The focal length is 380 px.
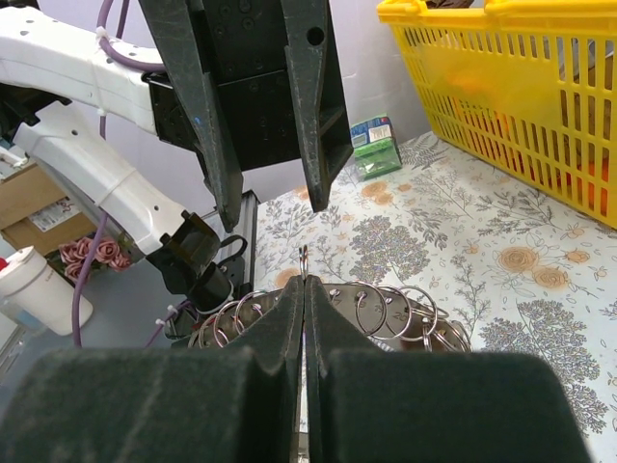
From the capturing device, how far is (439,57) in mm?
510

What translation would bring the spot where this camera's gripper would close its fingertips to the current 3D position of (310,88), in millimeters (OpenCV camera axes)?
(2, -83, 15)

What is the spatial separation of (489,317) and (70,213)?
925 mm

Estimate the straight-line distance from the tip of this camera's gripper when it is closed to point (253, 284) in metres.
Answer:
0.447

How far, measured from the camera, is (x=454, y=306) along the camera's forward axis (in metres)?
0.406

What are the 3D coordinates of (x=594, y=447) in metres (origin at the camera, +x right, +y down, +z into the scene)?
(0.205, 0.152, 0.269)

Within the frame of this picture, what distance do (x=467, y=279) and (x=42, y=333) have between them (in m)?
0.792

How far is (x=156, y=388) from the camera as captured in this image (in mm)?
32

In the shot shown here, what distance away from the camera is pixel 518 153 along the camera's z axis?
470mm

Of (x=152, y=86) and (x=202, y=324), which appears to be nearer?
(x=152, y=86)

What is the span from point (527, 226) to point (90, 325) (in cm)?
73.3

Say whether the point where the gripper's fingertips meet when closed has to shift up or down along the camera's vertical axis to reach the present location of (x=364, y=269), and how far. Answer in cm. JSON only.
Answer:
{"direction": "down", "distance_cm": 2.6}

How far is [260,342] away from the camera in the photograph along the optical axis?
8.2 cm

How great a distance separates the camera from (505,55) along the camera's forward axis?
1.259 feet

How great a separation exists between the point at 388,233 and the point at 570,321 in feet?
0.816

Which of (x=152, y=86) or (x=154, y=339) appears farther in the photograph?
(x=154, y=339)

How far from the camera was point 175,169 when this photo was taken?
2.576 ft

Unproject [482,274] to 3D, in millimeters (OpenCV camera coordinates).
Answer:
(195, 43, 423)

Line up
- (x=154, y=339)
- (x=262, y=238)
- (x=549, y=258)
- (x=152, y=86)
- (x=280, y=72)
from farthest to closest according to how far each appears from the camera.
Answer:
1. (x=262, y=238)
2. (x=154, y=339)
3. (x=549, y=258)
4. (x=152, y=86)
5. (x=280, y=72)

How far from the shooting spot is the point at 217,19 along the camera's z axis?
18.5 cm

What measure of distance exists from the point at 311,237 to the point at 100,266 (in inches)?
20.83

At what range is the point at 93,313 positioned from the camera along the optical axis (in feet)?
2.375

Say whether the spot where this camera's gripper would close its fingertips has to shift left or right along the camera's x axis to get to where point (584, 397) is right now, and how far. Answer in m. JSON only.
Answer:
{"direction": "right", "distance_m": 0.218}

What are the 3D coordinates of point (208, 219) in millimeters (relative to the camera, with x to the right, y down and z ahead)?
(-221, -36, 836)

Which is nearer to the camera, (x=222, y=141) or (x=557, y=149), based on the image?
(x=222, y=141)

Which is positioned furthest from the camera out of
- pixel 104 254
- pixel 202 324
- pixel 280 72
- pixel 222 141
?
pixel 104 254

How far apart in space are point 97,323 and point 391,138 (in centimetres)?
61.9
